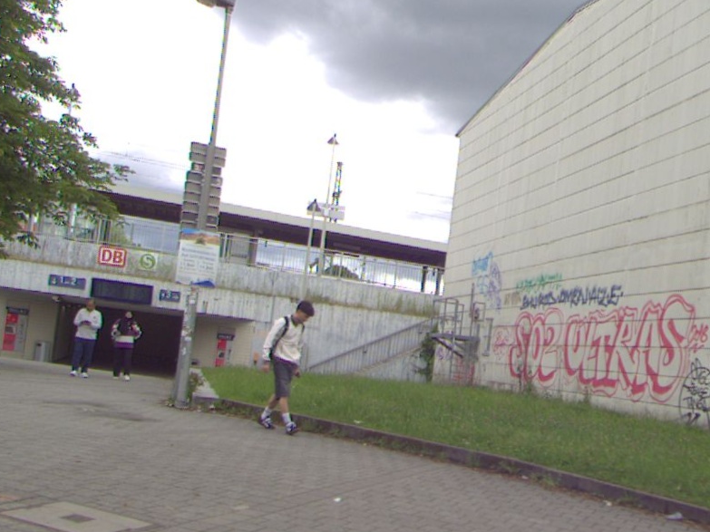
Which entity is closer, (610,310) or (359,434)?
(359,434)

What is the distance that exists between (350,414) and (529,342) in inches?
443

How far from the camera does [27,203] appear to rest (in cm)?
2113

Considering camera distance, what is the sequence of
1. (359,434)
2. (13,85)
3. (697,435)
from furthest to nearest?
(13,85) → (697,435) → (359,434)

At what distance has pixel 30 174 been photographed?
20678 mm

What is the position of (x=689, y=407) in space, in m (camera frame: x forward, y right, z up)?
(14.67, 5.76, -2.33)

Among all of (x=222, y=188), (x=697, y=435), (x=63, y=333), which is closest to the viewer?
(x=697, y=435)

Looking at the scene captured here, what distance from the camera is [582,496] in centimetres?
812

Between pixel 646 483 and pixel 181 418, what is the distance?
668 centimetres

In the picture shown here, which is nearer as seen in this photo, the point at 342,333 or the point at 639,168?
the point at 639,168

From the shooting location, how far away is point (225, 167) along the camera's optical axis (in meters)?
15.9

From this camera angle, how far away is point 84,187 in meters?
20.5

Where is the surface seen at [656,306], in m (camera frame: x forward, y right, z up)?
(16.27, 5.70, -0.72)

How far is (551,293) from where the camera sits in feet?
70.3

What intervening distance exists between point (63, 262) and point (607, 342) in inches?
974

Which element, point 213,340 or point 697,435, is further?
point 213,340

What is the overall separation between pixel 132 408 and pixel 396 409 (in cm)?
377

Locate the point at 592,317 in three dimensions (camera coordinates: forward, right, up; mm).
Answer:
(18929, 5190, -1080)

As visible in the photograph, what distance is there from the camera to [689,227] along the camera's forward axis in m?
15.5

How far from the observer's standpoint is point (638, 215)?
57.6ft

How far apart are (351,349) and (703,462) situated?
91.9 feet

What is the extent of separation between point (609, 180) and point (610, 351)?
147 inches

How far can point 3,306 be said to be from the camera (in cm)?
3559
